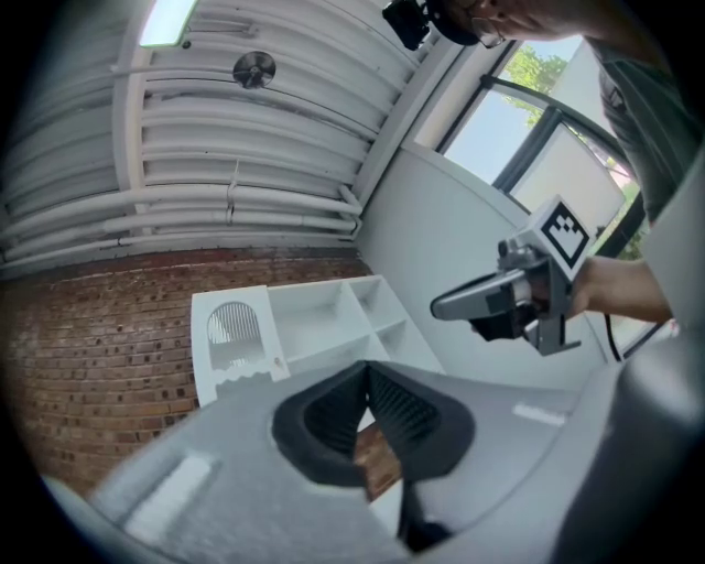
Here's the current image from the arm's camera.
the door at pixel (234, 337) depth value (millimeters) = 494
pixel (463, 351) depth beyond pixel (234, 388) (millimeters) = 560
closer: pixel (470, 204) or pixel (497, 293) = pixel (497, 293)
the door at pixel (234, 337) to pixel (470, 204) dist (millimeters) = 1377
